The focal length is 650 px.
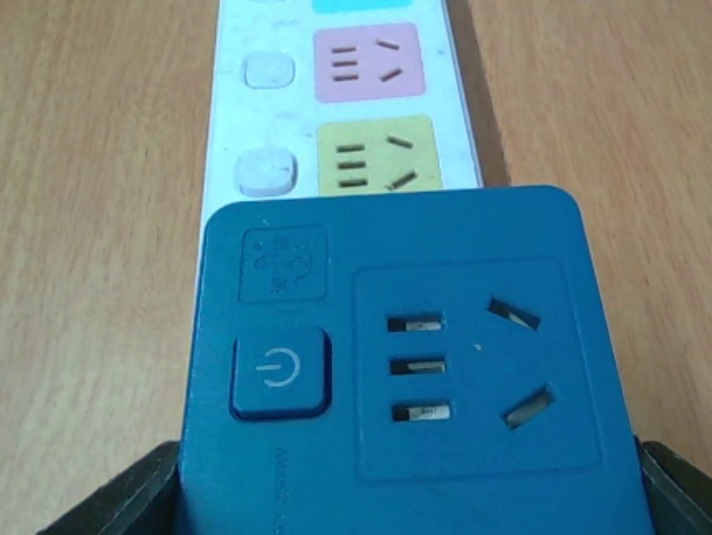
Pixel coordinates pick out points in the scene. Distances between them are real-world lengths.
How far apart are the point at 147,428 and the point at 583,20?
0.218 meters

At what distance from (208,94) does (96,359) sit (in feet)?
0.348

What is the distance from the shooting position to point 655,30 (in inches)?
9.73

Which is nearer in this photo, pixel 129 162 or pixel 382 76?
pixel 382 76

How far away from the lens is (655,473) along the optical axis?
8.0 centimetres

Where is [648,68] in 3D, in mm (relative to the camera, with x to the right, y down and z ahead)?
(111, -76, 237)

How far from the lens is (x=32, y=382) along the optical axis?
190mm

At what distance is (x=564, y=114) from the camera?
0.228 metres

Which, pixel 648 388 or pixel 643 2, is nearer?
pixel 648 388

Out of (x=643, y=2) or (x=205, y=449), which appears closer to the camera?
(x=205, y=449)

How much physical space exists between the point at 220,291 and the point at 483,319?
3.8 centimetres

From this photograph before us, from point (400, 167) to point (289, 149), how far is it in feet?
0.106

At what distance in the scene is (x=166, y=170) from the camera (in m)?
0.226

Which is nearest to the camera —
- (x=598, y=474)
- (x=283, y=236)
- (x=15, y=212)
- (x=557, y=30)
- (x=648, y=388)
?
(x=598, y=474)

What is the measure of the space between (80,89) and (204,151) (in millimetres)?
61

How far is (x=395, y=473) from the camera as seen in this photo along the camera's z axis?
81 millimetres

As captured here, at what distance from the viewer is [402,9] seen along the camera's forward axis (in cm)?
21.6

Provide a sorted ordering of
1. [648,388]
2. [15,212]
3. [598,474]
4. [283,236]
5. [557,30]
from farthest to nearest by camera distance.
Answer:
1. [557,30]
2. [15,212]
3. [648,388]
4. [283,236]
5. [598,474]

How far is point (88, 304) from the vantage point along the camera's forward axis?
0.663 ft

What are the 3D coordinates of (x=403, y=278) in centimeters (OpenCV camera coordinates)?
(0.7, 0.2, 9.5)

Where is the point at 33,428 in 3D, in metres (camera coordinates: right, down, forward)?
(-0.087, 0.044, 0.183)

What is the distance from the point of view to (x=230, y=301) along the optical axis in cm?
9.5

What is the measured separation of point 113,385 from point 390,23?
141 mm
